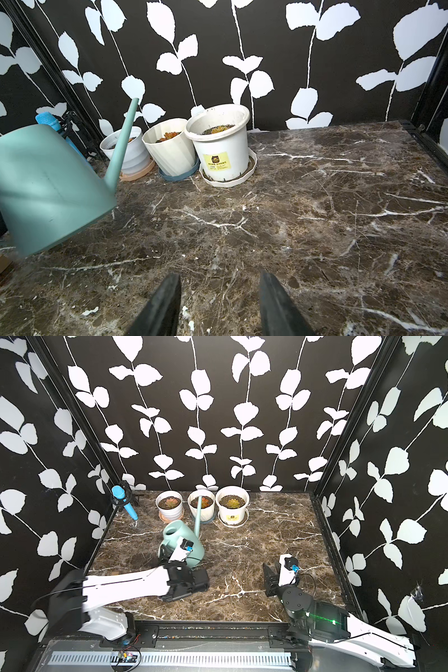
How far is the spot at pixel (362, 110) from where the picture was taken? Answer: 23.4 in
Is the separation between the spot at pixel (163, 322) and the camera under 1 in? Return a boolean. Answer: false
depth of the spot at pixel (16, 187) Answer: 9.8 in
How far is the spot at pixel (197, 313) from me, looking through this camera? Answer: 11.4 in
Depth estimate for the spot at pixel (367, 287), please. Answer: 10.8 in
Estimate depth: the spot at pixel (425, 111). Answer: 21.4 in
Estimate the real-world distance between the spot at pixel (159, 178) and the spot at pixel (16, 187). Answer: 13.7 in
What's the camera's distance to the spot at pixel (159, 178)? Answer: 23.1 in
